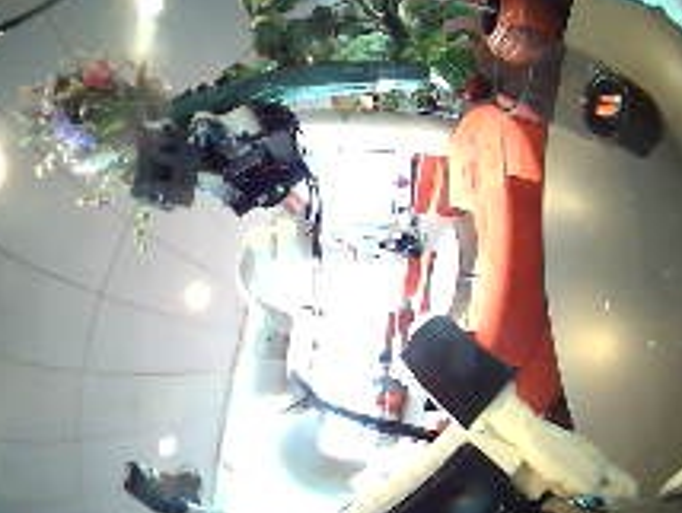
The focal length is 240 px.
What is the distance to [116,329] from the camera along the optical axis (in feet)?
4.277

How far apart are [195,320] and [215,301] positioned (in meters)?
0.344

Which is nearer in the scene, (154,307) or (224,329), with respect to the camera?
(154,307)

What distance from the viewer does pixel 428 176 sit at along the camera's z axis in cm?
320.1

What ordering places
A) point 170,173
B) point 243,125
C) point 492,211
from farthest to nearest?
1. point 492,211
2. point 243,125
3. point 170,173

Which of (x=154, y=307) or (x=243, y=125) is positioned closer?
(x=243, y=125)

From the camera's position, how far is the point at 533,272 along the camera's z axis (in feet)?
2.567

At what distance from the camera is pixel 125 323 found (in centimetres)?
139.5

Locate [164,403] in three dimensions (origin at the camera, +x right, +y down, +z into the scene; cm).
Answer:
(-170.9, 143.4, 173.6)

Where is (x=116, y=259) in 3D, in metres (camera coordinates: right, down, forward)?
(-1.605, 0.020, 1.297)

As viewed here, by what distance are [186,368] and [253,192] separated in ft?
8.504

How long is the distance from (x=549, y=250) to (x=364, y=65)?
1.760 feet

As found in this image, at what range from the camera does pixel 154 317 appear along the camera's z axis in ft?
5.534

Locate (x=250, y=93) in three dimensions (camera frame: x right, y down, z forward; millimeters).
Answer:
(-94, -172, 213)

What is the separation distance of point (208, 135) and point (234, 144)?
0.030 meters

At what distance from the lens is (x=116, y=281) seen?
1.308 m

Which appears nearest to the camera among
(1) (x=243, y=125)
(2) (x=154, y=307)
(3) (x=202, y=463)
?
(1) (x=243, y=125)

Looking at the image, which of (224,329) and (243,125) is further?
(224,329)

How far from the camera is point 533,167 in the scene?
92.8 cm

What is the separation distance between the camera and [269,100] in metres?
0.233

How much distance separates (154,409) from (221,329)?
1.218m

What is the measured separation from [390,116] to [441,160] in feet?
3.013

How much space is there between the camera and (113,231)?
1.247 metres
